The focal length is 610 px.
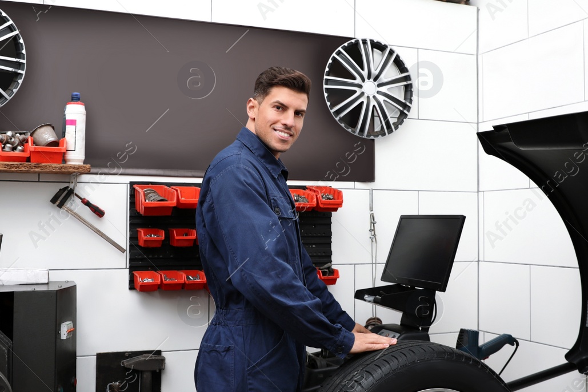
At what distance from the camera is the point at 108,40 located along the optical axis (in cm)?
285

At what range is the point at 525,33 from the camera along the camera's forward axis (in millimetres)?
3111

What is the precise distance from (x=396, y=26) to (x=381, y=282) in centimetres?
141

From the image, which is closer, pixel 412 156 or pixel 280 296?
pixel 280 296

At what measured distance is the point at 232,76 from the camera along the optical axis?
9.96 feet

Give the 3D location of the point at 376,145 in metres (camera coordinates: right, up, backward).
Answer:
(0.45, 0.27, -3.26)

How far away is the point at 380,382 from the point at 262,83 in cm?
109

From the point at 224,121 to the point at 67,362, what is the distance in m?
1.30

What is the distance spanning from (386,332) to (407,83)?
4.76 feet

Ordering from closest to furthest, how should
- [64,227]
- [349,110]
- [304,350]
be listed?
[304,350], [64,227], [349,110]

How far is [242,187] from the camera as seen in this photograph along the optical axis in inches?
74.8

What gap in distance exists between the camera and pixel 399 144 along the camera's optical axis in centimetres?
330

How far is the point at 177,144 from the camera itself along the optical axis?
2.93 metres

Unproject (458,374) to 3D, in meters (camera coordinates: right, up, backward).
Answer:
(0.52, -0.56, -1.89)

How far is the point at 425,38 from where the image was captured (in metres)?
3.38

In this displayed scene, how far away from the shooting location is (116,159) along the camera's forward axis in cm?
282

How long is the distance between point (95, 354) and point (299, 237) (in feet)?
4.05

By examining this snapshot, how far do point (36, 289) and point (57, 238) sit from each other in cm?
39

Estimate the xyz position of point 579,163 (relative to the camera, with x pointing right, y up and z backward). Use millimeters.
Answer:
(1044, 119, -2184)

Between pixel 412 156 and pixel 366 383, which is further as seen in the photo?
pixel 412 156

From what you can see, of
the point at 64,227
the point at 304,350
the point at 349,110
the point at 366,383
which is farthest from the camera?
the point at 349,110

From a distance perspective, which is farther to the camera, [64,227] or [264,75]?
[64,227]

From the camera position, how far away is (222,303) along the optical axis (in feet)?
6.63
